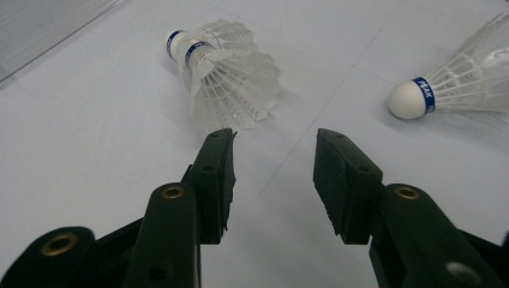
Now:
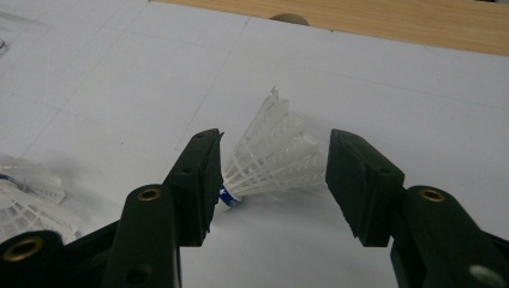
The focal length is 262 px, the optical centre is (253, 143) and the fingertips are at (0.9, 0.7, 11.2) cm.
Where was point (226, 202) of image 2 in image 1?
[427, 106]
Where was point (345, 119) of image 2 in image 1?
out of view
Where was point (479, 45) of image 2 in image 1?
out of view
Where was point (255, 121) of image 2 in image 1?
[478, 38]
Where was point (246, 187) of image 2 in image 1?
[449, 96]
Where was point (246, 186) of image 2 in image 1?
[450, 95]
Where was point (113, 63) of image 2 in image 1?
out of view
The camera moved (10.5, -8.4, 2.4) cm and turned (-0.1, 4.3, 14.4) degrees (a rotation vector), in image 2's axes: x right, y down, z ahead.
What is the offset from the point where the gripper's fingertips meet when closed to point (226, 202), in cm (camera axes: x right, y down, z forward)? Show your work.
Match in image 1: (427, 106)
Lens distortion: small
With the camera's turn undone = (427, 106) rotated by (0.1, -4.3, -14.4) degrees = (386, 69)
Parallax in x = 386 − 226 = 160 px
Pixels from centre = 386 − 253 = 133 px
Depth = (focal length × move right − pixels from centre × move ahead) ÷ parallax = (262 × 10.5 − 133 × 2.4) ÷ 160 = (2751 − 319.2) ÷ 160 = 2431.8 ÷ 160 = 15.2 cm
Right of the camera = (x − centre x) × depth ÷ focal length = (226 − 253) × 15.2 ÷ 262 = -1.6 cm
Down from the camera = (y − centre y) × depth ÷ focal length = (202 − 143) × 15.2 ÷ 262 = 3.4 cm
From the fingertips = (right, down, depth) − fingertips = (-1.6, 3.4, 15.2) − (0.9, 0.7, 11.2) = (-2.5, 2.7, 4.0) cm
If I closed now, would that point be between the fingertips? no
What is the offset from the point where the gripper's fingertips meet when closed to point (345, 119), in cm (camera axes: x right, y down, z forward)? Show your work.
Match in image 1: out of view, so can't triangulate
Depth by eye ≈ 18.9 cm
Right of the camera = (x − centre x) × depth ÷ focal length = (345 − 253) × 18.9 ÷ 262 = 6.6 cm
Down from the camera = (y − centre y) × depth ÷ focal length = (119 − 143) × 18.9 ÷ 262 = -1.7 cm
From the fingertips = (right, down, depth) − fingertips = (6.6, -1.7, 18.9) − (0.9, 0.7, 11.2) = (5.7, -2.4, 7.7) cm
If I closed now, would that point be between the fingertips? no
